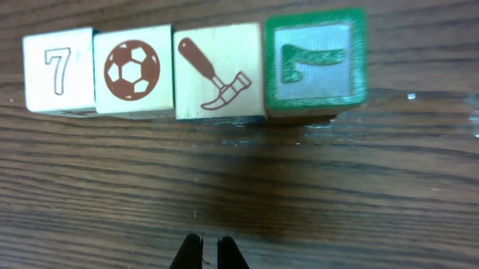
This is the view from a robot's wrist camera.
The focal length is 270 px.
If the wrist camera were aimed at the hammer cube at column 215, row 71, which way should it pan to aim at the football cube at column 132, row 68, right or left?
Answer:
Left.
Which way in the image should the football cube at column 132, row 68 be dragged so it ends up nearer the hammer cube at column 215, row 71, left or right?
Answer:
Right.
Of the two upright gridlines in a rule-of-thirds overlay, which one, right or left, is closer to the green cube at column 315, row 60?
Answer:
Right.
